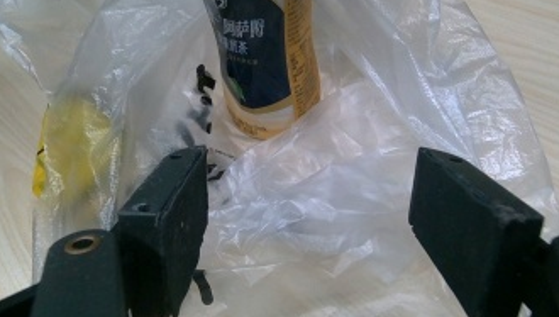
> I'd like the distance from the camera to the bottle located at (263, 34).
about 16.9 centimeters
> Camera distance of pixel (11, 287)?
about 18.9 centimeters
> I want to know how far pixel (354, 243) is from the bottle located at (263, 34).
about 10.5 centimeters
